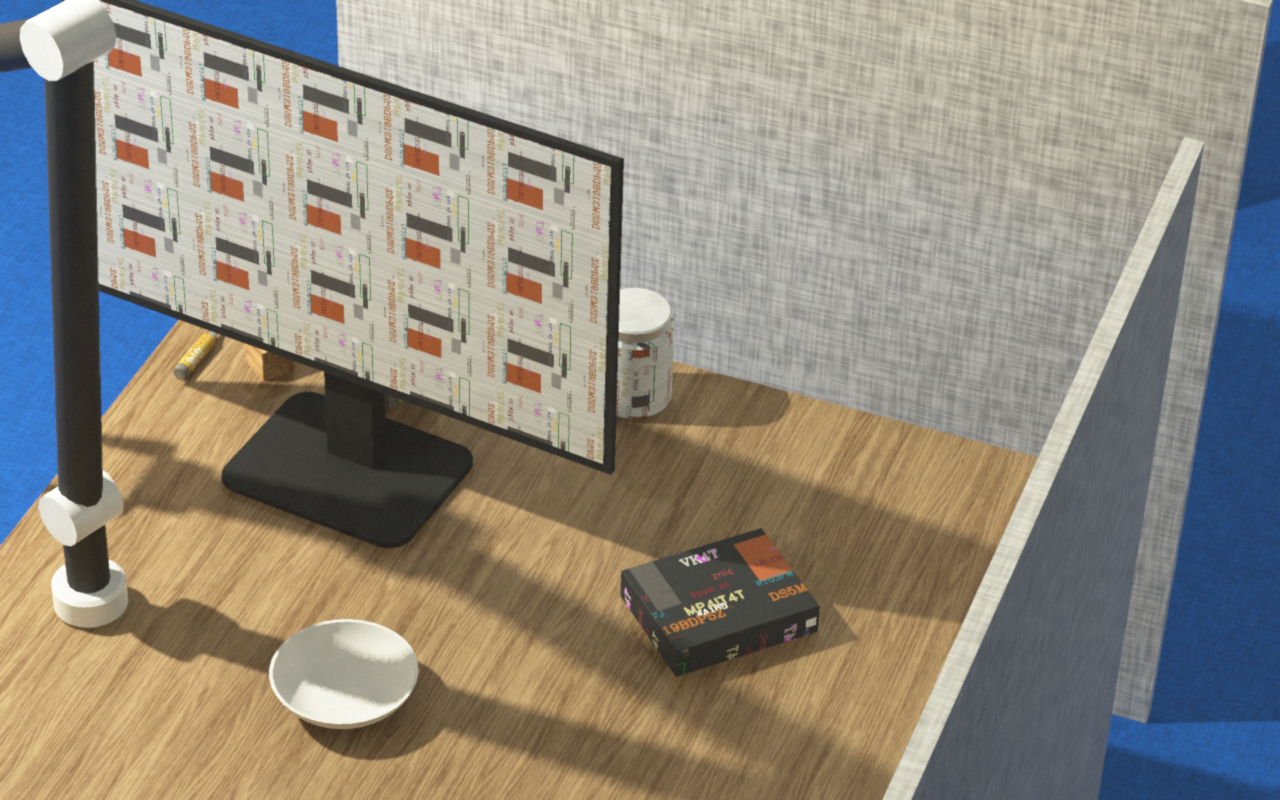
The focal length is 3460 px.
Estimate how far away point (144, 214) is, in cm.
345.4
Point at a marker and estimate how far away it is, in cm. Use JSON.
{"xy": [194, 355], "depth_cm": 365.4}
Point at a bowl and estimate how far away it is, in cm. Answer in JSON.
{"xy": [344, 673], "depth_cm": 331.1}
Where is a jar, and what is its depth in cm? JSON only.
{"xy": [644, 353], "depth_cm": 355.5}
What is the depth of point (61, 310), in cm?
310.1
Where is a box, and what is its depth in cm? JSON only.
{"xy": [719, 602], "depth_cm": 335.5}
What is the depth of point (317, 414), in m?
3.60
